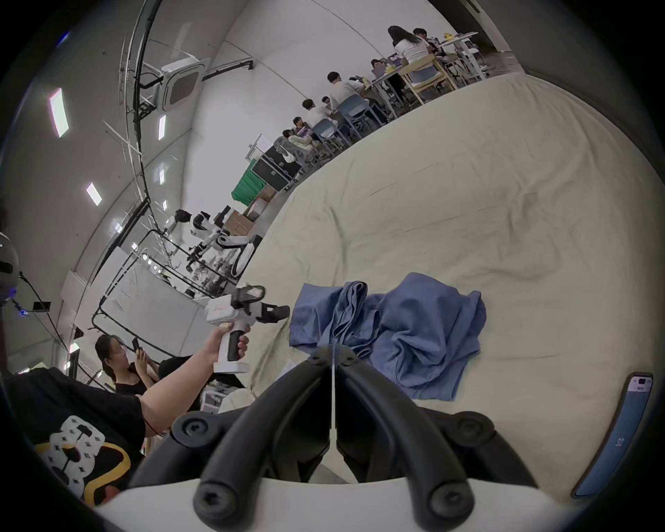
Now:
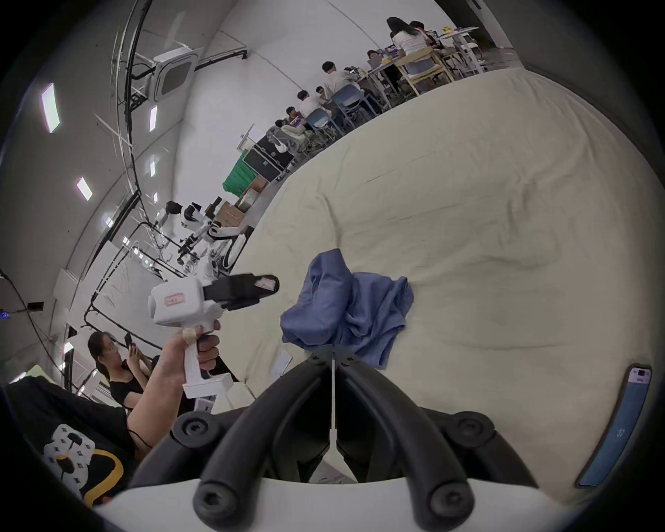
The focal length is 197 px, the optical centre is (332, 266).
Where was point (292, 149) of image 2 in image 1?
[300, 159]
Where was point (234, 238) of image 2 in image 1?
[242, 247]
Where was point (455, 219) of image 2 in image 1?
[457, 231]
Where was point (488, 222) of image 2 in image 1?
[489, 233]
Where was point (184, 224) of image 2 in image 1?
[193, 232]
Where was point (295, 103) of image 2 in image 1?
[301, 113]
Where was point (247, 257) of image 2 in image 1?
[255, 266]
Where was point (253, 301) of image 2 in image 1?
moved
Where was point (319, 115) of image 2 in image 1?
[325, 126]
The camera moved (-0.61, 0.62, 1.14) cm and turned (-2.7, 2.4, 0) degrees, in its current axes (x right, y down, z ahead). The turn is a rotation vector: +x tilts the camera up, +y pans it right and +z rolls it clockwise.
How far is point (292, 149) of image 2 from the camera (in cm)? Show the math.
In image 1: (300, 159)
Lens distortion: too large to triangulate
Depth by eye ≈ 345.0 cm
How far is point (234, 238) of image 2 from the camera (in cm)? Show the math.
In image 1: (242, 247)
Lens distortion: too large to triangulate
Depth by eye ≈ 275.5 cm
